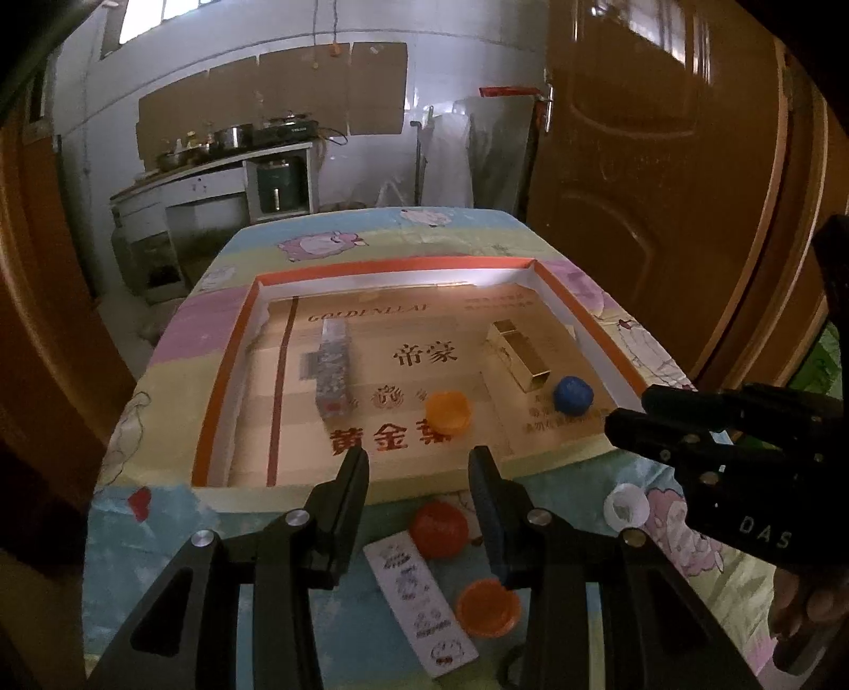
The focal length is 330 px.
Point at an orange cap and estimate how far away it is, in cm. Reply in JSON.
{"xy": [449, 412], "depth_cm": 20.2}
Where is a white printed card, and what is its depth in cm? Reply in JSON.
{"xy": [419, 603], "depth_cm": 12.2}
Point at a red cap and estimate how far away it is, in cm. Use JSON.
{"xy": [439, 529], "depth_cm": 14.8}
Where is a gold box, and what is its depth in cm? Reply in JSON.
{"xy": [523, 356], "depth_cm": 23.1}
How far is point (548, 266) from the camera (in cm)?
40.5
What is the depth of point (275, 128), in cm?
109.3
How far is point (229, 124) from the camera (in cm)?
128.9
